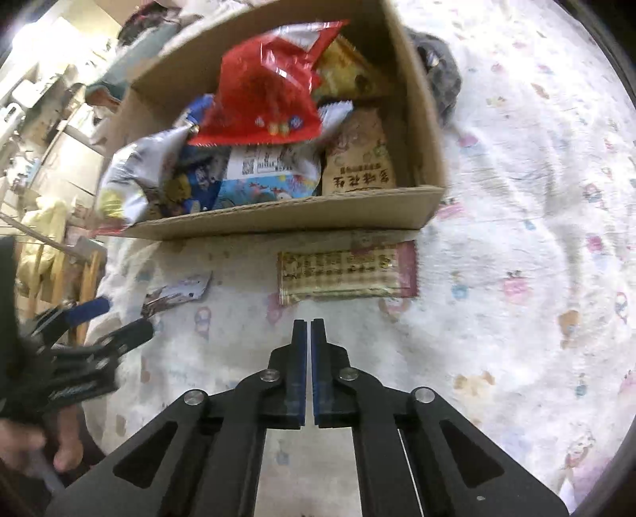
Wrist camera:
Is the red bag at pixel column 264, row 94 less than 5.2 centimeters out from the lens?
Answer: Nope
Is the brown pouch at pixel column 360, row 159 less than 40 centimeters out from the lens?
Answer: Yep
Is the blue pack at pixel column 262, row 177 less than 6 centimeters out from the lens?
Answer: Nope
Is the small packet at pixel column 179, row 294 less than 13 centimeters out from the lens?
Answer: Nope
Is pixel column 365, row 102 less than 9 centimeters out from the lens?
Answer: Nope
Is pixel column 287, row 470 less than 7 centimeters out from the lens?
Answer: Nope
